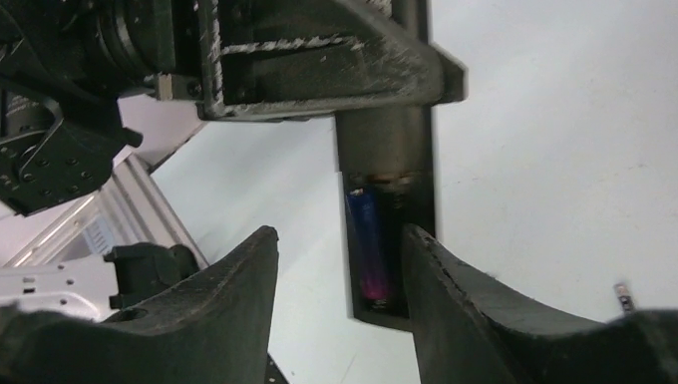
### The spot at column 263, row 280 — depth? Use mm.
Approximately 120 millimetres.

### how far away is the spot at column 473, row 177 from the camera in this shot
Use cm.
Approximately 49.7 centimetres.

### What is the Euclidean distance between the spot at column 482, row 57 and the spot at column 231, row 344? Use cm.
Approximately 56.5 centimetres.

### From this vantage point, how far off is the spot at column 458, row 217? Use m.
Approximately 0.481 metres.

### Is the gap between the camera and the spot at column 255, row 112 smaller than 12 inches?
Yes.

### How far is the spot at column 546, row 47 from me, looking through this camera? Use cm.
Approximately 54.3 centimetres.

